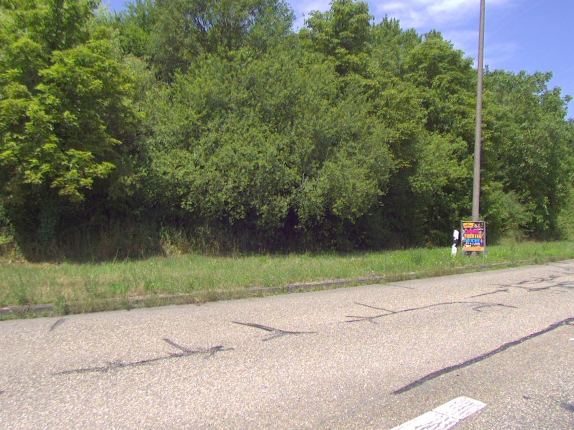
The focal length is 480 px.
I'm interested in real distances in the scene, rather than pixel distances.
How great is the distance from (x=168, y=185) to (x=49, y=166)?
431 centimetres

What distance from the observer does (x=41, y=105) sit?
36.4 feet

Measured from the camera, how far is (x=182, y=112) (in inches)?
568

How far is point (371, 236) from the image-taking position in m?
20.1

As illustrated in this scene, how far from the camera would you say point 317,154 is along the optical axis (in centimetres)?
1529

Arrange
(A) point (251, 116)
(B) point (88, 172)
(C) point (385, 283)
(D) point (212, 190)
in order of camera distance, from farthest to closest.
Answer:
1. (A) point (251, 116)
2. (D) point (212, 190)
3. (B) point (88, 172)
4. (C) point (385, 283)

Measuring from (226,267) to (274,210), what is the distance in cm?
401

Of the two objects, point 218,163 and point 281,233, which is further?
point 281,233

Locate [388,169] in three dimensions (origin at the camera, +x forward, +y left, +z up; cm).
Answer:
(1862, -379, 166)

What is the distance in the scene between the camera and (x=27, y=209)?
13.0 meters

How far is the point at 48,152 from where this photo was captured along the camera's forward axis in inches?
429

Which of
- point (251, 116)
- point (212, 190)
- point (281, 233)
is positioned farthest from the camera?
point (281, 233)

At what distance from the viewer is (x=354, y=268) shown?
11241mm

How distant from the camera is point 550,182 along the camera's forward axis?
3097 cm

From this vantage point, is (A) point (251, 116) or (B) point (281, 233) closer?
(A) point (251, 116)

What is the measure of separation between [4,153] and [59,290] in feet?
17.9

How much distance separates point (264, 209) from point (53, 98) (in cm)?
620

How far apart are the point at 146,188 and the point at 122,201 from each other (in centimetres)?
84

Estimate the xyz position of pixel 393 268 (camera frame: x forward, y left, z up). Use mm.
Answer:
(11178, -2367, -1162)

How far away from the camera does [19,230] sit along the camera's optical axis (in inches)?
507

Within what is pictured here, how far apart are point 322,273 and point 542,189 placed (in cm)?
2578

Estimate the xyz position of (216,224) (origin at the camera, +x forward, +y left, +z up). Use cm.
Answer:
(1626, 241, -31)

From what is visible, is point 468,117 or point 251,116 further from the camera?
point 468,117
